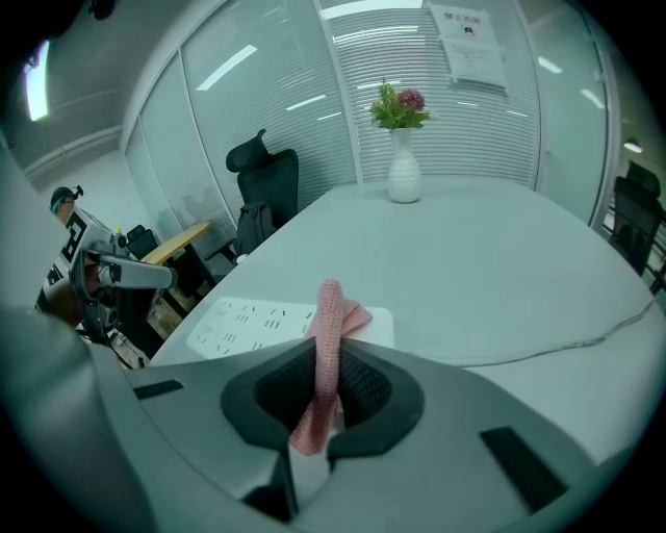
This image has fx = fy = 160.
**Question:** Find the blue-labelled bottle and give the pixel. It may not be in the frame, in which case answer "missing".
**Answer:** missing

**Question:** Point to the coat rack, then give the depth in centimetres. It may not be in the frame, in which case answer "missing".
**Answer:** missing

